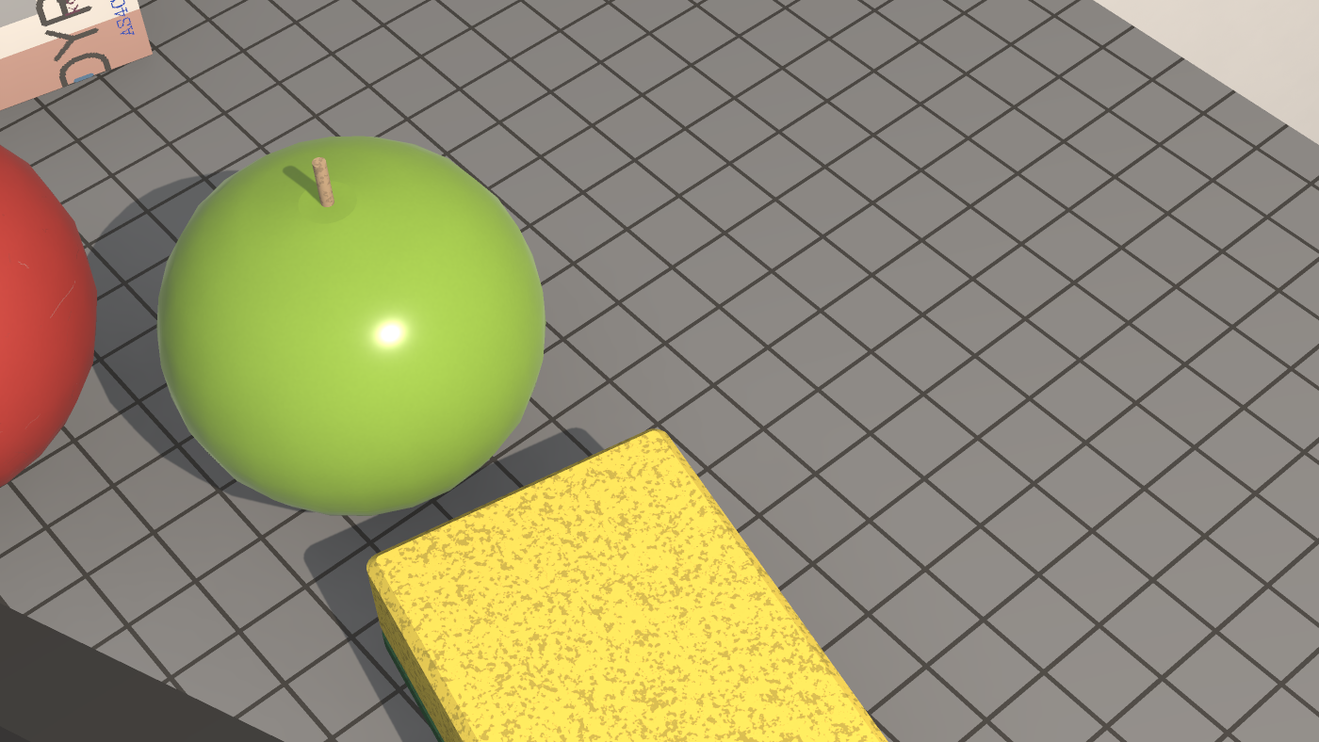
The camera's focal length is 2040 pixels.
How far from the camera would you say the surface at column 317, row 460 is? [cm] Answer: Approx. 36.9 cm.
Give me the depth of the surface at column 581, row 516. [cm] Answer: Approx. 37.3 cm.
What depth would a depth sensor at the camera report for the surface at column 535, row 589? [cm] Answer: Approx. 36.3 cm.
